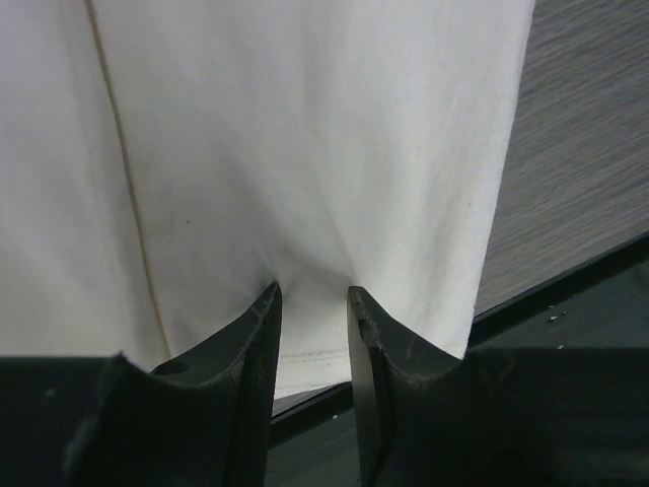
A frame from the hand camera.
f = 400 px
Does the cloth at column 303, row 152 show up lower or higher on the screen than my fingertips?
higher
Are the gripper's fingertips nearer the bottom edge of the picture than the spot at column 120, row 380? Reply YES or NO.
NO
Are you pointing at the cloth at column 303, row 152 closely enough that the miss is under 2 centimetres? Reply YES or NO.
NO
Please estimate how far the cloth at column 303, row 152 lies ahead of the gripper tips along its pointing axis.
22 millimetres
